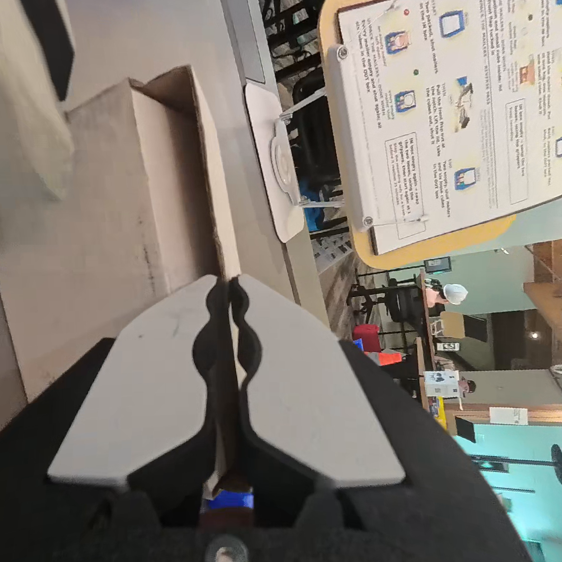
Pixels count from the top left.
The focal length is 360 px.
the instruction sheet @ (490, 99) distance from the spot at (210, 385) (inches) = 21
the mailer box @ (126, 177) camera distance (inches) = 5
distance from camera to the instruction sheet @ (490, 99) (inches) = 20
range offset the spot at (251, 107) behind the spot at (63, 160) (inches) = 16
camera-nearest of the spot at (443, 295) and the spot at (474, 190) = spot at (474, 190)
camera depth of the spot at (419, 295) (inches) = 177
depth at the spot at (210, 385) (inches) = 5
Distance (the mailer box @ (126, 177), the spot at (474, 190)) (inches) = 20
